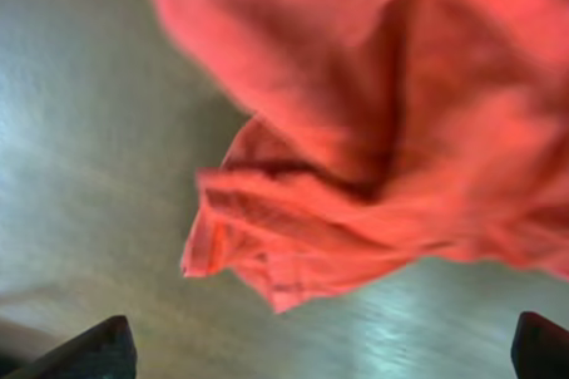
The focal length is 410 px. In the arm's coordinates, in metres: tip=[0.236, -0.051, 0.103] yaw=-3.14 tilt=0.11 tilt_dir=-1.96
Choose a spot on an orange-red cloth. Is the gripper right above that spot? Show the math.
Orange-red cloth: at (483, 102)
Spot straight below the gripper: (317, 205)
Error right in the picture ≈ 0.069 m
Error up in the picture ≈ 0.042 m
Picture right, in the arm's axes = (cos(yaw), sin(yaw)) = (cos(-3.14), sin(-3.14)) = (-1.000, -0.002)
Picture up, in the arm's axes = (-sin(yaw), cos(yaw)) = (0.002, -1.000)
Move = error right * picture right + error up * picture up = 0.069 * (-1.000, -0.002) + 0.042 * (0.002, -1.000) = (-0.069, -0.042) m
New position = tip + move = (0.236, -0.051) + (-0.069, -0.042) = (0.167, -0.093) m
Distance to move = sqrt((-0.069)^2 + (-0.042)^2) = 0.081 m
Lined up (within 0.02 m)? 0.081 >= 0.02, so no
